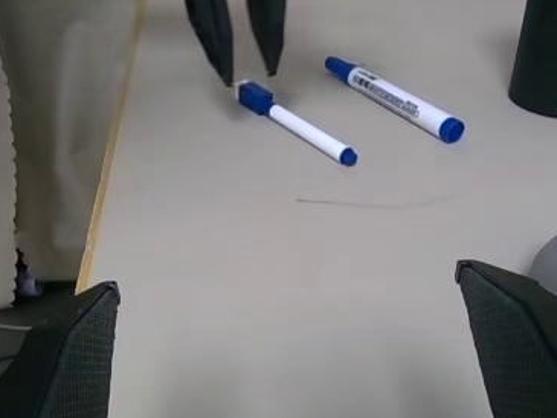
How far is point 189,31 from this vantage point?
1.707ft

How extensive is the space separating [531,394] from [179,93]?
35.2 centimetres

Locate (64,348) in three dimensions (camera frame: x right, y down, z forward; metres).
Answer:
(-0.034, 0.022, 0.093)

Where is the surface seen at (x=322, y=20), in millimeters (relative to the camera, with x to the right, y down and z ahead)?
(39, -166, 550)

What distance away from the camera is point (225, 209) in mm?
299

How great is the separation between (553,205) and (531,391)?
23.5 centimetres

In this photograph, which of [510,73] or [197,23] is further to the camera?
[510,73]

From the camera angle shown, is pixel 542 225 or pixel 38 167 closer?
pixel 542 225

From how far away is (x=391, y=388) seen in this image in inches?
8.14

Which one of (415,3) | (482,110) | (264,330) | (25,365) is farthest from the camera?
(415,3)

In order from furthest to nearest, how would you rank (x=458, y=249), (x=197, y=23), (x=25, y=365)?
1. (x=197, y=23)
2. (x=458, y=249)
3. (x=25, y=365)

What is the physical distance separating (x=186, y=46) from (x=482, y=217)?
290 mm

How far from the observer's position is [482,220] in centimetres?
29.6

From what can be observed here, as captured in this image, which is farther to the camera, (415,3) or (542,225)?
(415,3)

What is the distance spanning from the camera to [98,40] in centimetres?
102.2

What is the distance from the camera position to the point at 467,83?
17.31 inches

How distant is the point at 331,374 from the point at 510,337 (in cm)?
11.4

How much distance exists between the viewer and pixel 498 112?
39.9cm

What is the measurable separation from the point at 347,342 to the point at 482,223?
0.109 metres

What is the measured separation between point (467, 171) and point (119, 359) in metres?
0.216

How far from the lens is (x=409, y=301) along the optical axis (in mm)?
246

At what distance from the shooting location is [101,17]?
1007mm

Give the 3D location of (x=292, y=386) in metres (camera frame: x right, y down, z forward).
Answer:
(0.005, 0.062, 0.206)
